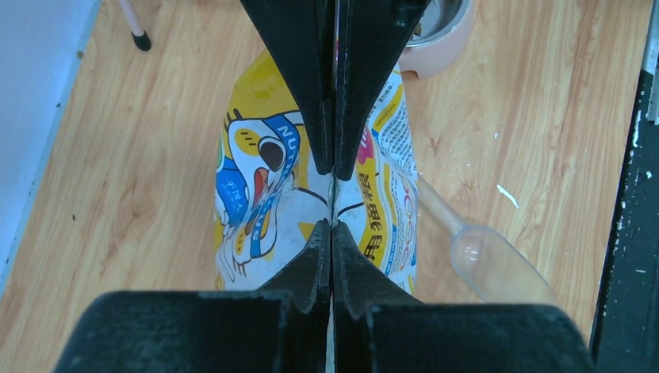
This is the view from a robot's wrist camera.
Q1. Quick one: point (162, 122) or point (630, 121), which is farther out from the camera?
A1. Point (162, 122)

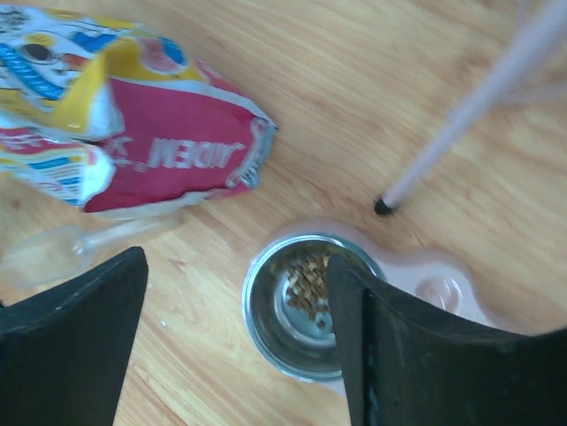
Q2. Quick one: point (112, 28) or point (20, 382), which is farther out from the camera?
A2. Point (112, 28)

